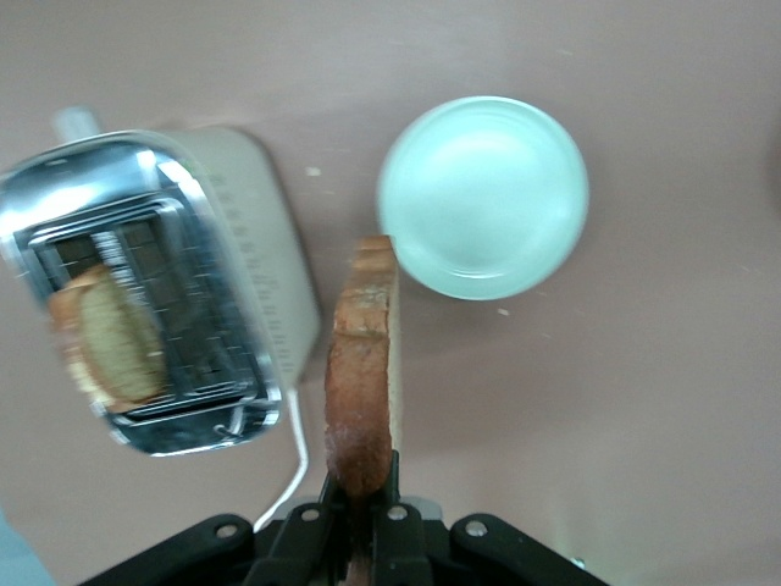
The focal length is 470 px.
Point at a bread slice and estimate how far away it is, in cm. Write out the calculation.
Position in the image: (112, 347)
Opposite edges: (72, 280), (145, 402)
Apparent size = √((145 − 72)² + (402 − 280)²) = 142 px
Physical size ≈ 10.0 cm
Distance = focal length × physical size / apparent size = 470 × 10.0 / 142 = 33.1 cm
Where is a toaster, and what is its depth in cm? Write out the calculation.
Position in the image: (183, 214)
Opposite edges: (110, 133), (222, 446)
Apparent size = √((222 − 110)² + (446 − 133)²) = 332 px
Physical size ≈ 24.5 cm
Distance = focal length × physical size / apparent size = 470 × 24.5 / 332 = 34.7 cm
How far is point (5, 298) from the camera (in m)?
0.547
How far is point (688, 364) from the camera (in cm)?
54.1
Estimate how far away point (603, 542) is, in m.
0.640
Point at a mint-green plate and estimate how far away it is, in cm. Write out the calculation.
Position in the image: (483, 186)
Opposite edges: (378, 198), (587, 198)
Apparent size = 587 − 378 = 209 px
Physical size ≈ 20.6 cm
Distance = focal length × physical size / apparent size = 470 × 20.6 / 209 = 46.3 cm
